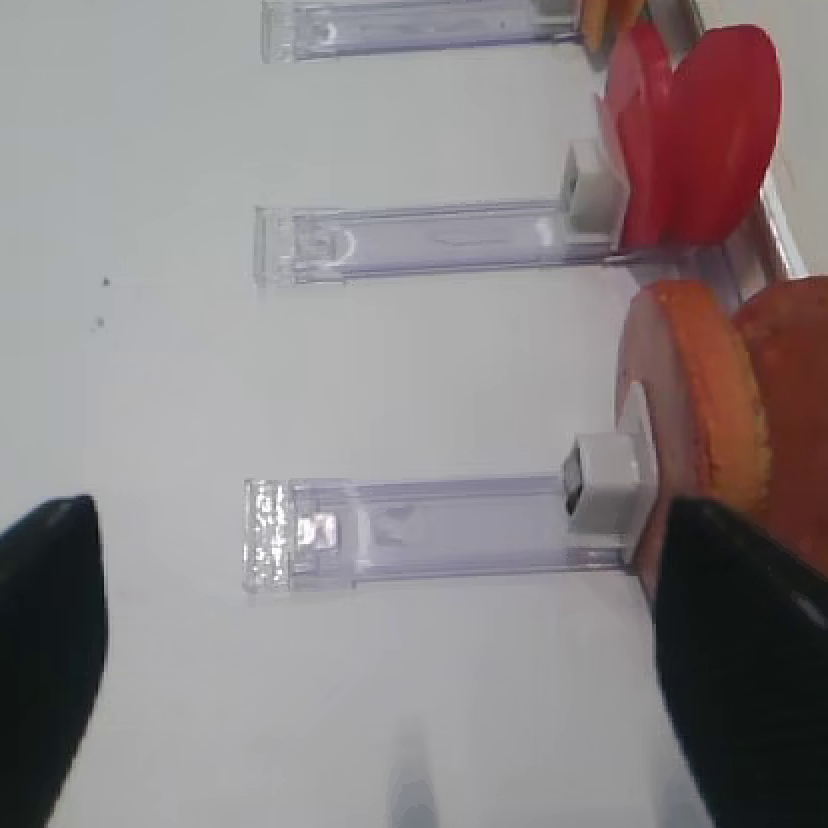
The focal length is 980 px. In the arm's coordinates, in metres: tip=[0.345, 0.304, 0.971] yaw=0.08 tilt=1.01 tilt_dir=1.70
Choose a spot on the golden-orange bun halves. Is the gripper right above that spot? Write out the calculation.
Golden-orange bun halves: pixel (801, 433)
Going straight down, the gripper lands at: (433, 818)
Offset right in the picture ≈ 0.111 m
Offset up in the picture ≈ 0.087 m
Picture right, in the arm's axes = (cos(yaw), sin(yaw)) = (cos(0.08), sin(0.08)) = (0.997, 0.080)
Picture up, in the arm's axes = (-sin(yaw), cos(yaw)) = (-0.080, 0.997)
Move = offset right × picture right + offset up × picture up = 0.111 × (0.997, 0.080) + 0.087 × (-0.080, 0.997) = (0.104, 0.096) m
Goal = tip + move = (0.345, 0.304) + (0.104, 0.096) = (0.449, 0.400) m
Length of the move = √(0.104² + 0.096²) = 0.142 m
Lined up (within 0.02 m)? 0.142 ≥ 0.02, so no
